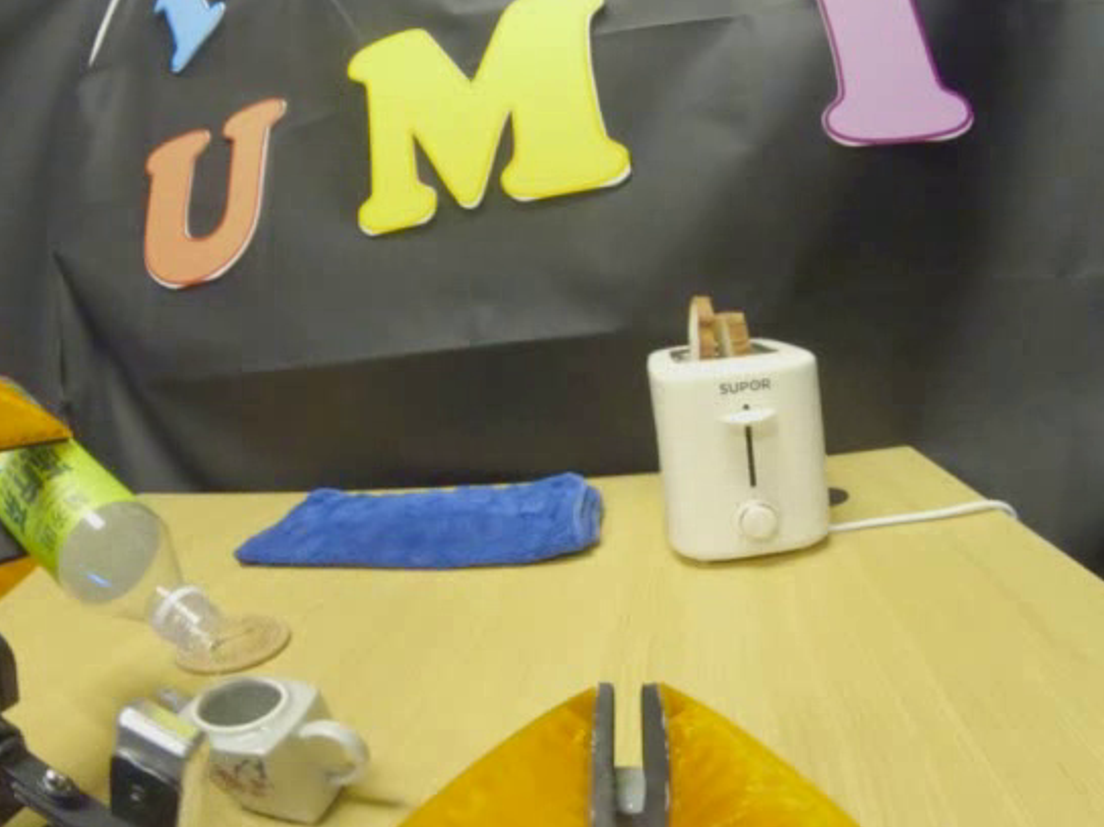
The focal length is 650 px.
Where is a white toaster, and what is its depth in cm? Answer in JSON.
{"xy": [737, 405], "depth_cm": 44.0}
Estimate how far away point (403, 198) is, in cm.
71.8
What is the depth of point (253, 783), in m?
0.173
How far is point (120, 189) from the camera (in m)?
0.813
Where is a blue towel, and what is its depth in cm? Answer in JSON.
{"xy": [482, 523], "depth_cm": 56.2}
